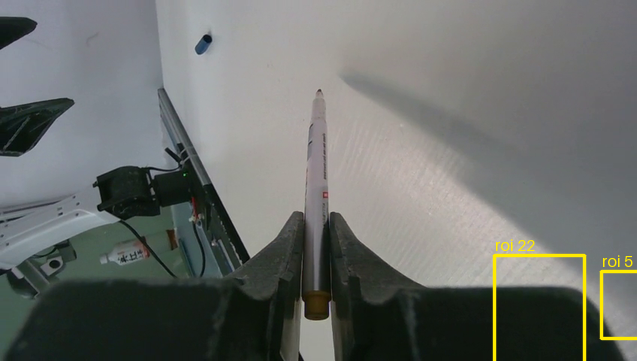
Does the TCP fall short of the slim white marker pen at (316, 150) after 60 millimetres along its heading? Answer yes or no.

no

